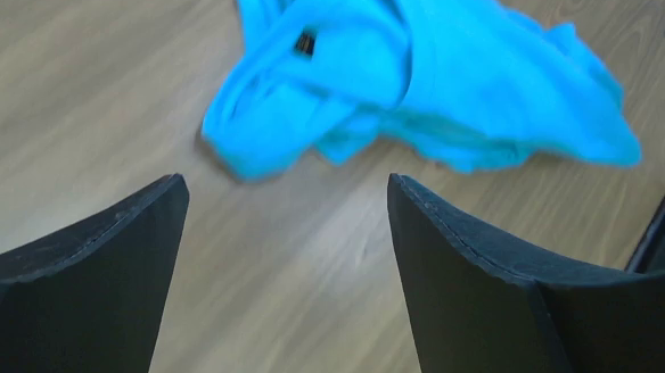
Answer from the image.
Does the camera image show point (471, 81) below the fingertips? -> no
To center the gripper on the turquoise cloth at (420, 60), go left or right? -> right
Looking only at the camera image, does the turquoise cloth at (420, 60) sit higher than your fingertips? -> yes
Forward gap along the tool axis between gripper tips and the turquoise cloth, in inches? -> ~4.9 in
